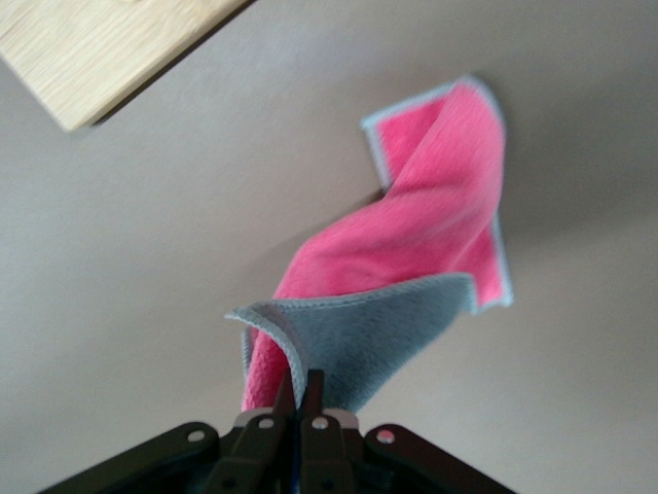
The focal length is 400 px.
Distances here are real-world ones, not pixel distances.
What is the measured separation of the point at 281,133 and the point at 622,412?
33.0 centimetres

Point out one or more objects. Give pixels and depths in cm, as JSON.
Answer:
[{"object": "cloth", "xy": [422, 257], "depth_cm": 21.7}]

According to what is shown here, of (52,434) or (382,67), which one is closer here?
(382,67)

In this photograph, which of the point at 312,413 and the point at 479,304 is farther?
the point at 479,304

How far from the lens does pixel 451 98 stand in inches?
8.54

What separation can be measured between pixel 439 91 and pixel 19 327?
360mm

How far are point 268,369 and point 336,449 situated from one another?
5.5cm

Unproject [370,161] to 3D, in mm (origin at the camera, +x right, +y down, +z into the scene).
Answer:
(23, -52, 239)

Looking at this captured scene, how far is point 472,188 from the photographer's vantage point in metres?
0.220

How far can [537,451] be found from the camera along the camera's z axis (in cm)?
33.3

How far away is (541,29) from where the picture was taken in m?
0.203

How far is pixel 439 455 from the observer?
0.335 ft

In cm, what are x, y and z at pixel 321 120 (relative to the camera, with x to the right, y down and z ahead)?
(-0.6, -7.4, 23.1)

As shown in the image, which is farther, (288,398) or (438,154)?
(438,154)

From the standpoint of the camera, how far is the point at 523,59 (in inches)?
8.23

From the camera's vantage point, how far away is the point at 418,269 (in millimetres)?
215

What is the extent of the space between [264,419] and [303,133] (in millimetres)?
166

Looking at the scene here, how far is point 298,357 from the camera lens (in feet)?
0.465
